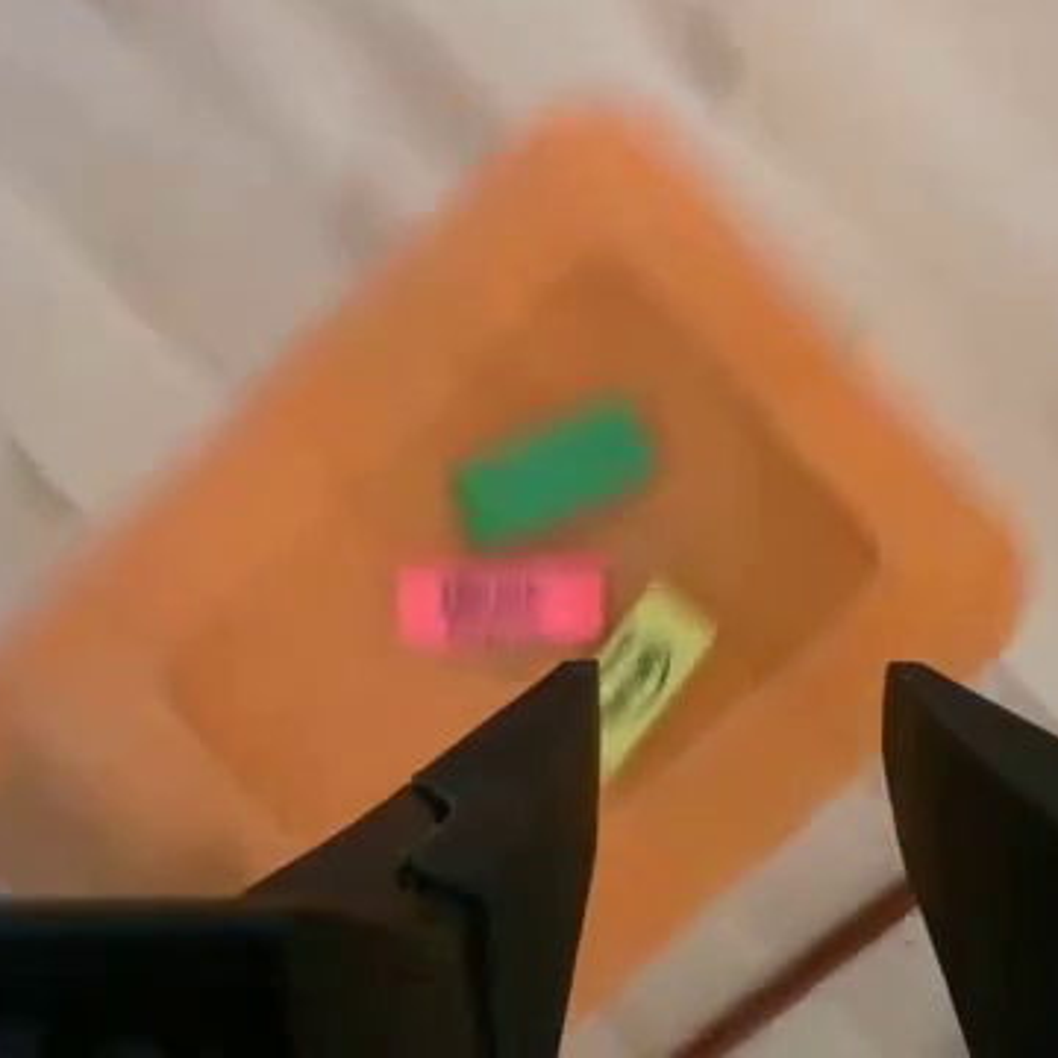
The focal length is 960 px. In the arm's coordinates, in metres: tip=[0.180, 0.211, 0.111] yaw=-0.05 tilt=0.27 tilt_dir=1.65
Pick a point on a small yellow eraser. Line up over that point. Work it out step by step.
Small yellow eraser: pixel (659, 642)
Where the gripper would land: (726, 566)
Error right in the picture ≈ -0.015 m
Error up in the picture ≈ -0.018 m
Picture right, in the arm's axes = (cos(yaw), sin(yaw)) = (cos(-0.05), sin(-0.05)) = (0.999, -0.050)
Picture up, in the arm's axes = (-sin(yaw), cos(yaw)) = (0.050, 0.999)
Move = error right · picture right + error up · picture up = -0.015 · (0.999, -0.050) + (-0.018) · (0.050, 0.999) = (-0.016, -0.017) m
Goal = tip + move = (0.180, 0.211) + (-0.016, -0.017) = (0.164, 0.194) m
Length of the move = √((-0.016)² + (-0.017)²) = 0.023 m
Lined up already (within 0.02 m)? 0.023 ≥ 0.02, so no
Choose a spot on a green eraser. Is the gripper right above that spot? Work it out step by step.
Green eraser: pixel (568, 468)
Where the gripper would land: (726, 566)
Error right in the picture ≈ -0.037 m
Error up in the picture ≈ 0.023 m
Picture right, in the arm's axes = (cos(yaw), sin(yaw)) = (cos(-0.05), sin(-0.05)) = (0.999, -0.050)
Picture up, in the arm's axes = (-sin(yaw), cos(yaw)) = (0.050, 0.999)
Move = error right · picture right + error up · picture up = -0.037 · (0.999, -0.050) + 0.023 · (0.050, 0.999) = (-0.036, 0.025) m
Goal = tip + move = (0.180, 0.211) + (-0.036, 0.025) = (0.144, 0.236) m
Length of the move = √((-0.036)² + 0.025²) = 0.044 m
Lined up (within 0.02 m)? 0.044 ≥ 0.02, so no
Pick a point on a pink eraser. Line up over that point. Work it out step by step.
Pink eraser: pixel (471, 603)
Where the gripper would land: (726, 566)
Error right in the picture ≈ -0.061 m
Error up in the picture ≈ -0.009 m
Picture right, in the arm's axes = (cos(yaw), sin(yaw)) = (cos(-0.05), sin(-0.05)) = (0.999, -0.050)
Picture up, in the arm's axes = (-sin(yaw), cos(yaw)) = (0.050, 0.999)
Move = error right · picture right + error up · picture up = -0.061 · (0.999, -0.050) + (-0.009) · (0.050, 0.999) = (-0.061, -0.006) m
Goal = tip + move = (0.180, 0.211) + (-0.061, -0.006) = (0.119, 0.205) m
Length of the move = √((-0.061)² + (-0.006)²) = 0.061 m
Lined up already (within 0.02 m)? 0.061 ≥ 0.02, so no
